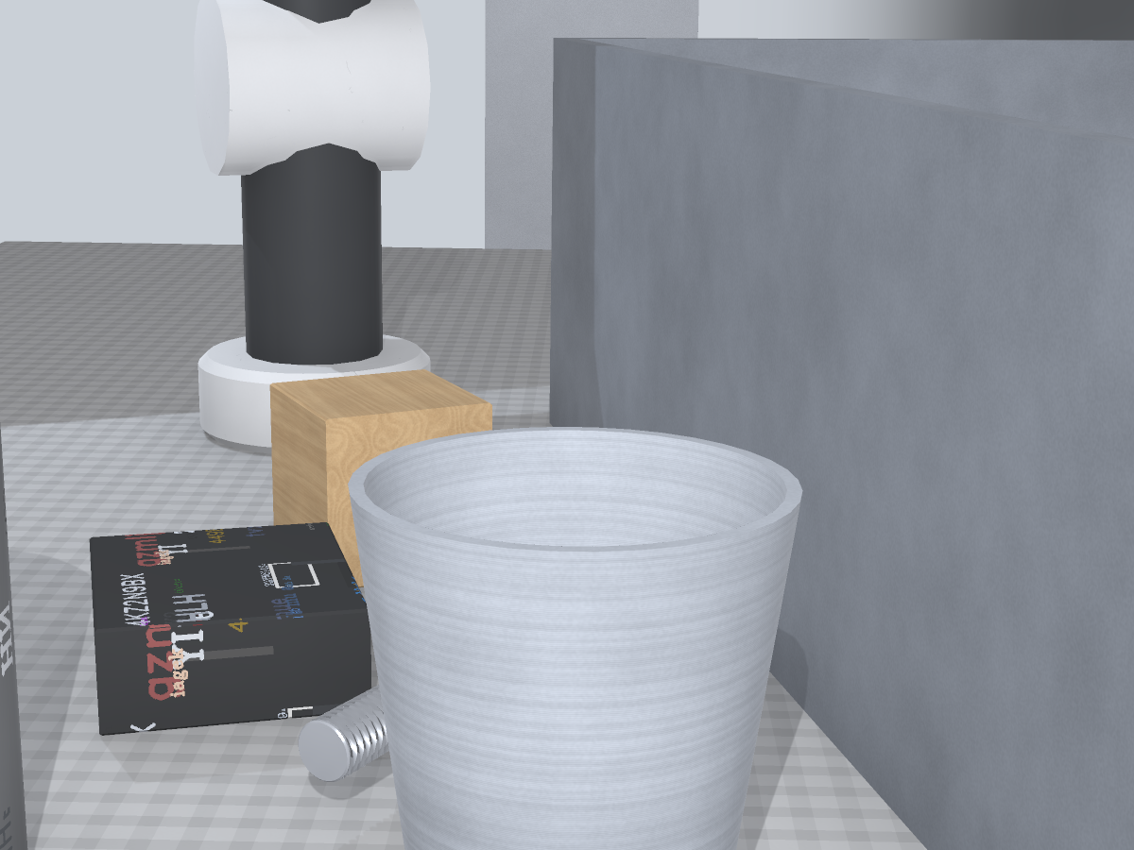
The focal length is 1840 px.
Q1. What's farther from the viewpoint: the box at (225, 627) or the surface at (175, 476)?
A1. The surface at (175, 476)

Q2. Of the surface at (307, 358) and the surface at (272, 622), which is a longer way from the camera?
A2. The surface at (307, 358)

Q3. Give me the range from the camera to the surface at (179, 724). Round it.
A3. 0.49 m

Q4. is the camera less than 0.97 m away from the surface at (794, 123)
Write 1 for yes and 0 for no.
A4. 1

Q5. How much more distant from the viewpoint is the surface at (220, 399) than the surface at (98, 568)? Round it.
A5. 0.24 m

